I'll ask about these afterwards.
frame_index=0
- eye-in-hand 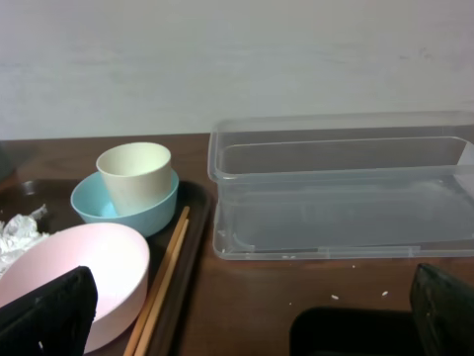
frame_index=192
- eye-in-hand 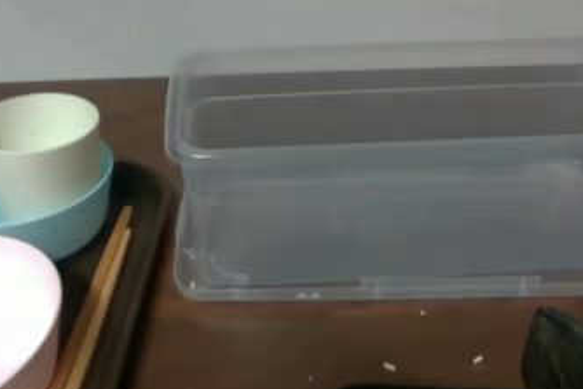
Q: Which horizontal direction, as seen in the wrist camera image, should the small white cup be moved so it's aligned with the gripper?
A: Right
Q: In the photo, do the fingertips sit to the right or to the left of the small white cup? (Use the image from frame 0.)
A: Right
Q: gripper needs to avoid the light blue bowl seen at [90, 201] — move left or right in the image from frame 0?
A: Right
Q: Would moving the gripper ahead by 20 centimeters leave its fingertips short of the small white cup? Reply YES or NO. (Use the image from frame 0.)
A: YES
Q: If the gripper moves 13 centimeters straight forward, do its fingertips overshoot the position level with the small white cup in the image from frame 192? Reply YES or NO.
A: NO
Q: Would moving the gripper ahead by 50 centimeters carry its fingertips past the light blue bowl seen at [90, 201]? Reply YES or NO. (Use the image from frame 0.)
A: YES
